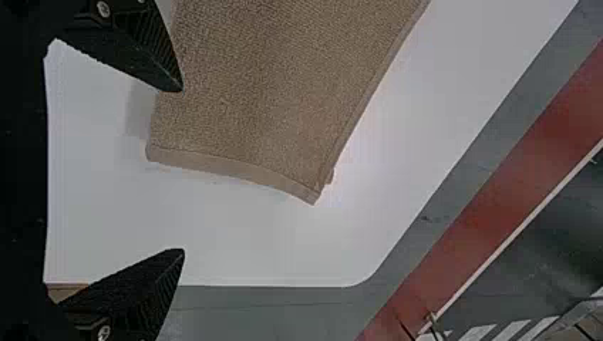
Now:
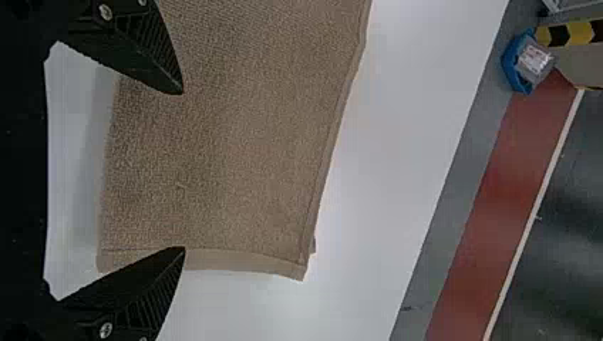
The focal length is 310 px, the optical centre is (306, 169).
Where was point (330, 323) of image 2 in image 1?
[369, 184]
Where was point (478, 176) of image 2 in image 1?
[541, 104]
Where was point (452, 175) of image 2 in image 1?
[513, 97]
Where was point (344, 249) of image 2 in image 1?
[401, 114]
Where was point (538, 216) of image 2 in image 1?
[593, 160]
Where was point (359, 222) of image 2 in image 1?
[423, 89]
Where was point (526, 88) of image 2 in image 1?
out of view
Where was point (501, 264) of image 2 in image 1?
[530, 199]
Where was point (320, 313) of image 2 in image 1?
[363, 172]
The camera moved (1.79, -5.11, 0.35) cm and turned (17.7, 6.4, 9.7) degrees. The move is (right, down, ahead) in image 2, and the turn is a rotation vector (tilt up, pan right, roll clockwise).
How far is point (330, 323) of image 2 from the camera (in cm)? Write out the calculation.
Match in image 1: (369, 184)
Lens distortion: small
With the camera's turn undone = (369, 184) rotated by (-17.7, -6.4, -9.7) degrees = (346, 274)
Disparity in y = 274 - 323 = -49 px
Pixels from centre = 274 - 169 = 105 px
Depth = (focal length · move down - pixels from centre · move ahead) / disparity = (310 · (-5.11) - 105 · 0.35) / (-49) = (-1584.1 - 36.75) / (-49) = -1620.85 / (-49) = 33.1 cm
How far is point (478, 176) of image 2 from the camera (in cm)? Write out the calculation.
Match in image 1: (541, 104)
Lens distortion: small
With the camera's turn undone = (541, 104) rotated by (-17.7, -6.4, -9.7) degrees = (479, 170)
Disparity in y = 170 - 176 = -6 px, too small to triangulate
Estimated depth ≈ 186.3 cm
